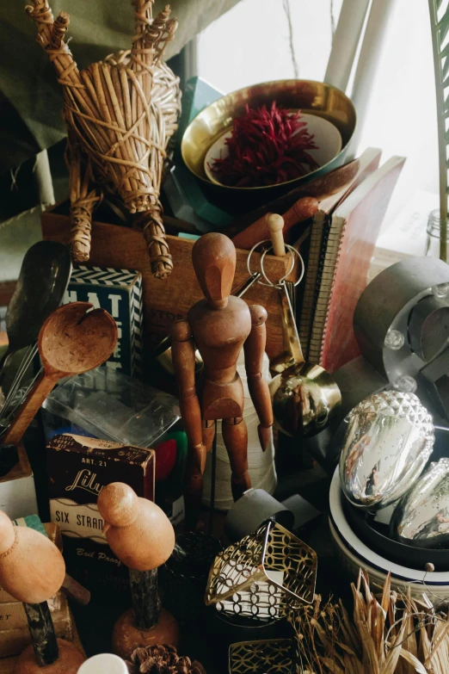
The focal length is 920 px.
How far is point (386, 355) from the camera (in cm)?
90.6
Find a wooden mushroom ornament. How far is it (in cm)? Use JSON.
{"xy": [142, 561], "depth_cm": 68.2}
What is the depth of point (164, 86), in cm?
92.4
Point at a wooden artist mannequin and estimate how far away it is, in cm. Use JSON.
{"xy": [218, 372], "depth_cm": 78.3}
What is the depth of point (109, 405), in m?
0.895
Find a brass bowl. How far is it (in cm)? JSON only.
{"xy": [256, 98], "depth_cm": 100.5}
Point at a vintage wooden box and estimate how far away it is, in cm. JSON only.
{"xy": [180, 280], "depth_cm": 94.7}
